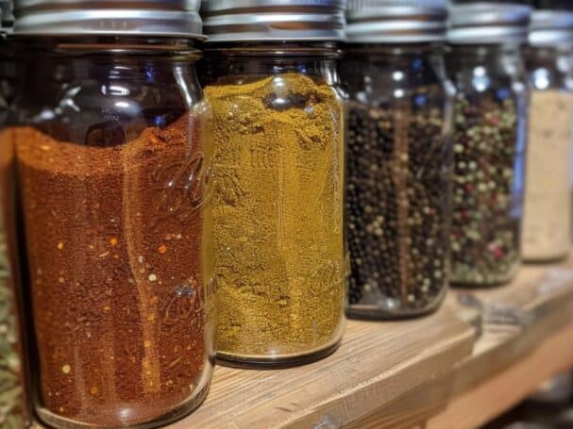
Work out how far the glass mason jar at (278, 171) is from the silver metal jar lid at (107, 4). Approx. 113 millimeters.
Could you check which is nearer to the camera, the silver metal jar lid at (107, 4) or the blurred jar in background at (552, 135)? The silver metal jar lid.
